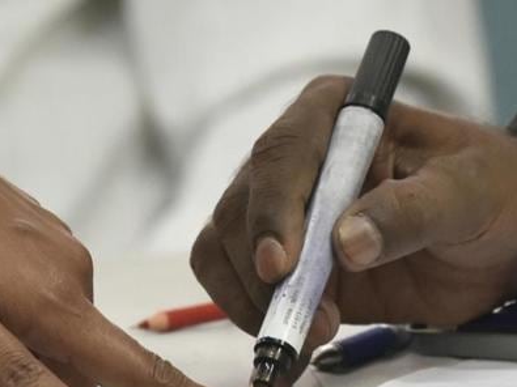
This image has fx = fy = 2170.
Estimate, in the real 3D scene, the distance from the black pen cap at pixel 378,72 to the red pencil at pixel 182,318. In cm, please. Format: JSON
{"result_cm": 16.4}
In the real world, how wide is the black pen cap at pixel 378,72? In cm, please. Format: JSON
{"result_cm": 1.5}
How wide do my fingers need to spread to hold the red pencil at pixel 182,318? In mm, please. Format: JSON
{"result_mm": 8}
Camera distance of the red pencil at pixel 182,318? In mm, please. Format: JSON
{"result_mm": 871}
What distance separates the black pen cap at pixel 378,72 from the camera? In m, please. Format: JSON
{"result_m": 0.753}
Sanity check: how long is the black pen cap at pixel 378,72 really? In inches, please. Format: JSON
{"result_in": 1.1}
